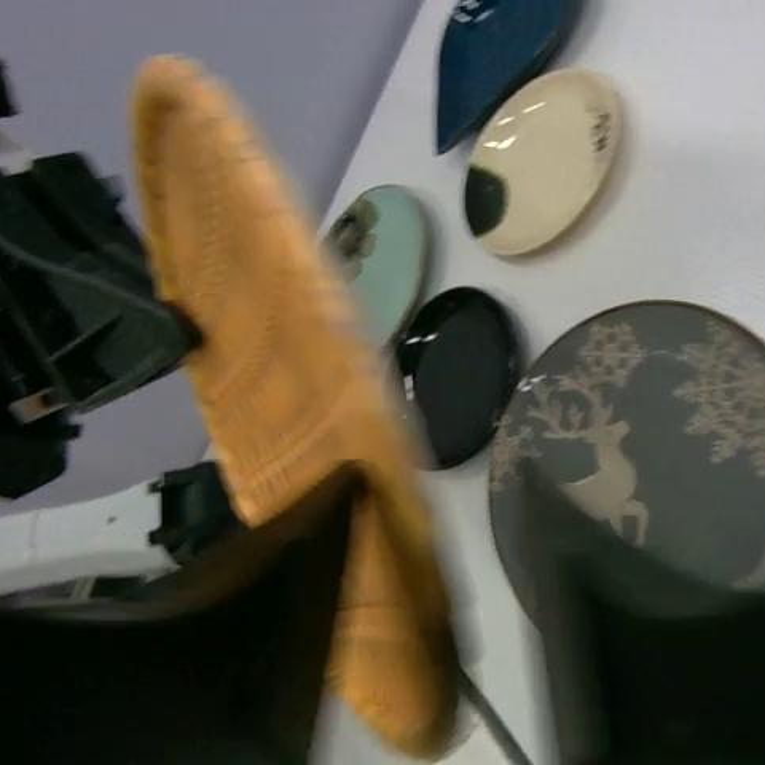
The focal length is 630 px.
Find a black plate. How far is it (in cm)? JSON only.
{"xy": [459, 365], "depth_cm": 50.8}
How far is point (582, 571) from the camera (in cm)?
8.0
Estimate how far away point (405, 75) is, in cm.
69.0
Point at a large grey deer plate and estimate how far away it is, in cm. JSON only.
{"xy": [657, 413], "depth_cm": 37.2}
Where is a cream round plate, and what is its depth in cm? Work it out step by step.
Pixel: (544, 152)
Endpoints: (472, 229), (612, 89)
Span in pixels = sqrt((612 - 472)^2 + (229 - 89)^2) = 198 px
True span ≈ 15.0 cm
Depth = focal length * true span / span in pixels = 630 * 15.0 / 198 = 47.7 cm
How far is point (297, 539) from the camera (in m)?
0.093
